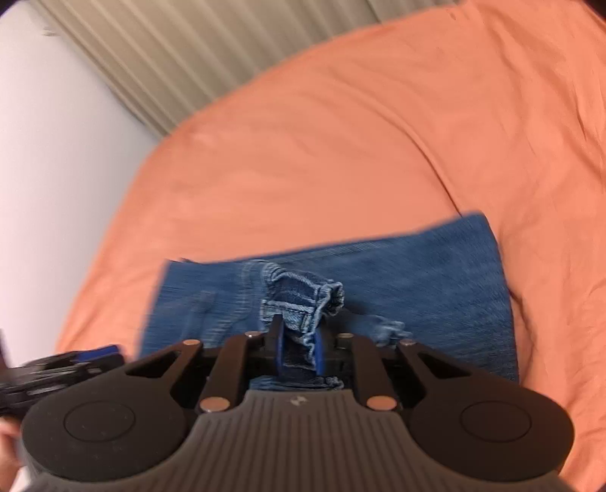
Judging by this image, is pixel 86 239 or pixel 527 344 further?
pixel 86 239

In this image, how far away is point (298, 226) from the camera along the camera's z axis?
303mm

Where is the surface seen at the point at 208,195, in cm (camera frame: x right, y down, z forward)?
(-16.1, -10.1, 44.8)

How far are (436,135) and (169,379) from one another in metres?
0.313

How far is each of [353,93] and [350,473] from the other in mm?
470

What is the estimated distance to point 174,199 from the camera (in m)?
0.514

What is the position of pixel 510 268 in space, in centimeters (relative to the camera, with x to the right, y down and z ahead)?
(14.8, 0.9, 16.3)

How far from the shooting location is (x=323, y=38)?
3.238 ft

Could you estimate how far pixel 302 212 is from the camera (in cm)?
31.1

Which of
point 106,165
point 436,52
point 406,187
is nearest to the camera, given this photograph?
point 406,187

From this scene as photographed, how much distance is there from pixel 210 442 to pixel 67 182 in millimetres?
1428

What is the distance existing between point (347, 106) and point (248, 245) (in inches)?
10.07

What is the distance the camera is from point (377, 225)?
0.820 feet

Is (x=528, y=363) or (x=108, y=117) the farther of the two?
(x=108, y=117)

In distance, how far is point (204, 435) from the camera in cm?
4.5

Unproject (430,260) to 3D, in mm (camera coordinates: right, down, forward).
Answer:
(98, 4, 203)

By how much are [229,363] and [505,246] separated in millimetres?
203

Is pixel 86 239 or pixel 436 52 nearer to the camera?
pixel 436 52

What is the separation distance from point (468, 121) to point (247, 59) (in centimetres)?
121.2

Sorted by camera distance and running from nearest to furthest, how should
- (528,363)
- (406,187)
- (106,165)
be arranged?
1. (528,363)
2. (406,187)
3. (106,165)

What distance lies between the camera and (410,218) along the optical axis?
0.235 meters

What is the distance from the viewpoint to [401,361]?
80mm

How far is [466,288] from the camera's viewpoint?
0.585 feet
